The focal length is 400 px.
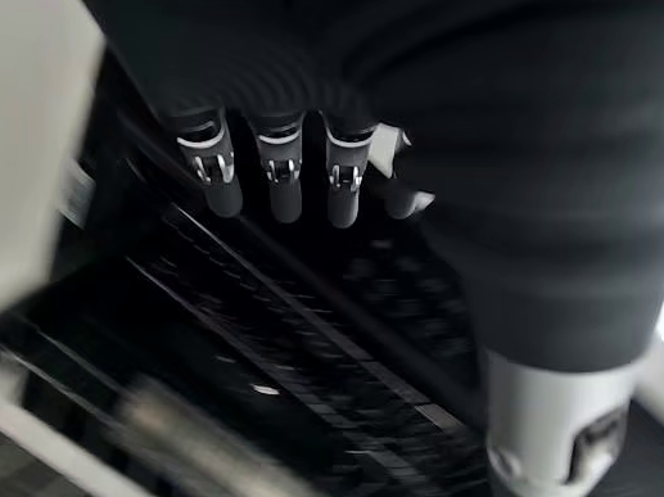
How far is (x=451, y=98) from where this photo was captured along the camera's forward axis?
0.06m

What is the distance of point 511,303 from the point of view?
66 mm

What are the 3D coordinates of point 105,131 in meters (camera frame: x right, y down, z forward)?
(-0.180, -0.092, 0.341)

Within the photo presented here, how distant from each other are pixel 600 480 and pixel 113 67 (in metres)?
0.52

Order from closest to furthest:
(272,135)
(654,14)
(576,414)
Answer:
(654,14)
(576,414)
(272,135)

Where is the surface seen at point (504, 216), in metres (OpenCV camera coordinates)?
(0.027, -0.005, 0.062)

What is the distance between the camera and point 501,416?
0.258 feet

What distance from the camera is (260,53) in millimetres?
76

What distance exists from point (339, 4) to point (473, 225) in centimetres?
3.8

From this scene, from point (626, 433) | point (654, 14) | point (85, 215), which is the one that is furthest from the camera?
point (85, 215)

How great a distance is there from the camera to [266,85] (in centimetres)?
8.3

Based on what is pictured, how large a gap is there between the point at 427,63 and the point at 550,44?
0.64 inches

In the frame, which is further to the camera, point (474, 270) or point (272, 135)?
point (272, 135)

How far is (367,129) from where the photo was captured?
0.14 metres

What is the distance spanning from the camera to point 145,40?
79mm

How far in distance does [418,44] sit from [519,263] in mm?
37

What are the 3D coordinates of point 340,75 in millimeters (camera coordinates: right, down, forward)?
(2, -30, 72)

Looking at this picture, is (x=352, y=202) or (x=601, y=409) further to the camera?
(x=352, y=202)

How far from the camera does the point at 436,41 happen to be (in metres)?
0.06

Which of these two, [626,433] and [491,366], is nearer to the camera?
[491,366]

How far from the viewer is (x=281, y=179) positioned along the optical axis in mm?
166

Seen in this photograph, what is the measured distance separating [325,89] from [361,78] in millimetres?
11
